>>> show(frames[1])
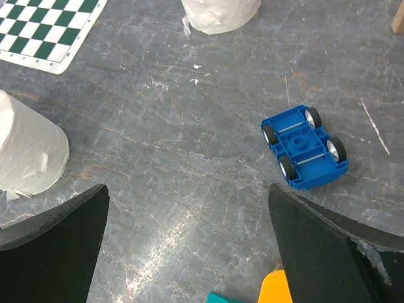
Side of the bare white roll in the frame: left.
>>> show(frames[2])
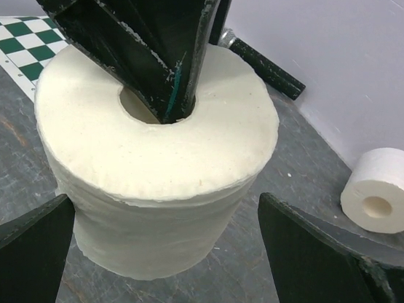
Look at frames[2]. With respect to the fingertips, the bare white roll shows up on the right side of the frame.
